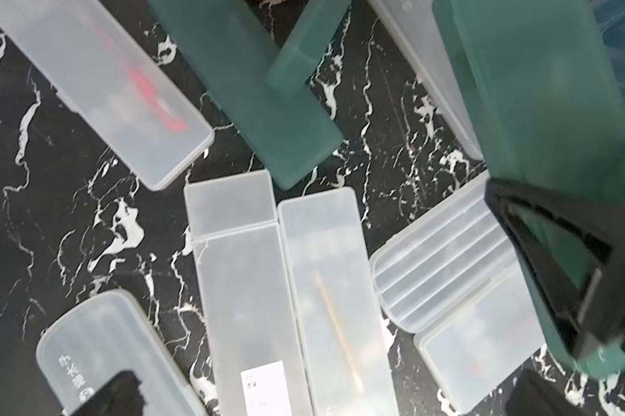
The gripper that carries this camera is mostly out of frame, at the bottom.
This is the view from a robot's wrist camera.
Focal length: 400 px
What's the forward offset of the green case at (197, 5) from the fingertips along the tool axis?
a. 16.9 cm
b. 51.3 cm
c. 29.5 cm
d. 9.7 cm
c
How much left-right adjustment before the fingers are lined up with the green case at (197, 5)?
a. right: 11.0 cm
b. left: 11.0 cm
b
